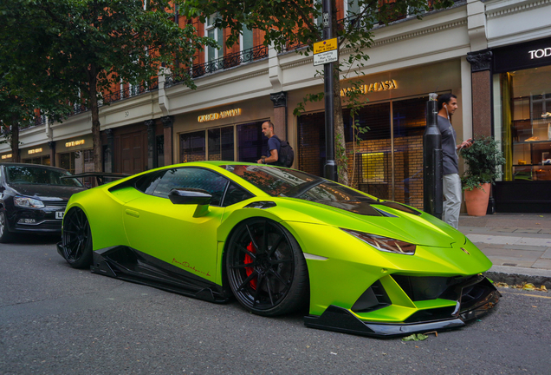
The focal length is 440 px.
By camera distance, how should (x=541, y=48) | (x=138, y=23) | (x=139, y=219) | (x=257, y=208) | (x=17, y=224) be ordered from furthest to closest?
(x=138, y=23), (x=541, y=48), (x=17, y=224), (x=139, y=219), (x=257, y=208)

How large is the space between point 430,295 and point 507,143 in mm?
8506

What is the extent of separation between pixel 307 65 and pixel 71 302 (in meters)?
11.0

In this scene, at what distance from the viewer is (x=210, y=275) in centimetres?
354

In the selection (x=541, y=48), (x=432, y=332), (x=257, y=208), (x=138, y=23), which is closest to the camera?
(x=432, y=332)

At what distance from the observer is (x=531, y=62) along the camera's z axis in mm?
9539

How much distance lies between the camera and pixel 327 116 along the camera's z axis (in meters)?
6.38

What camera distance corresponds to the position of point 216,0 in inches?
304

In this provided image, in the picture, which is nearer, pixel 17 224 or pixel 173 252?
pixel 173 252

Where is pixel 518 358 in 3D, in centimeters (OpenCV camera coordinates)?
(136, 95, 246)

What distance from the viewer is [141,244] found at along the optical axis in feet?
13.5

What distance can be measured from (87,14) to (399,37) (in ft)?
30.8

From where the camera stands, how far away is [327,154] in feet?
21.0

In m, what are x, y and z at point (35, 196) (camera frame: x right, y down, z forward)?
(-4.02, 0.15, 7.36)

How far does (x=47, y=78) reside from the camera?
48.6ft

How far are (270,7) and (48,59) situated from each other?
10.6m

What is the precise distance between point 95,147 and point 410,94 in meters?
10.5

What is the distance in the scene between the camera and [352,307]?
2.77 m

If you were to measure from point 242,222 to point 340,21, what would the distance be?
35.1 feet

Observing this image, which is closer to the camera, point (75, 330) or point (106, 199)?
point (75, 330)

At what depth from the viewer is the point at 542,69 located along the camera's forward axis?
31.2 ft

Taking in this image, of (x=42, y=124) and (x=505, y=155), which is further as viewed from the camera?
(x=42, y=124)

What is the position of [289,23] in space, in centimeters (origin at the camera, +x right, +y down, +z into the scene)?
(25, -292, 784)
